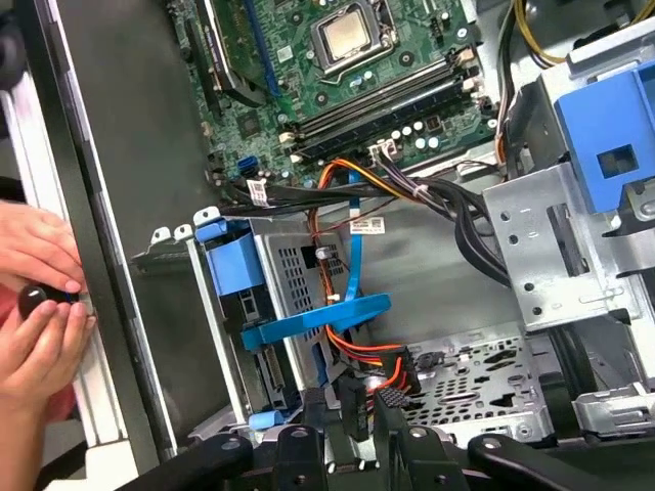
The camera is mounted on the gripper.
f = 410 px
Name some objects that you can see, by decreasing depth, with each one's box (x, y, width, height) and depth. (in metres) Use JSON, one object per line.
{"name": "green motherboard", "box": [169, 0, 325, 193], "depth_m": 0.345}
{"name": "black cable bundle", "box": [378, 154, 132, 132], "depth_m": 0.254}
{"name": "blue plastic drive bracket", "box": [555, 62, 100, 151], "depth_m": 0.143}

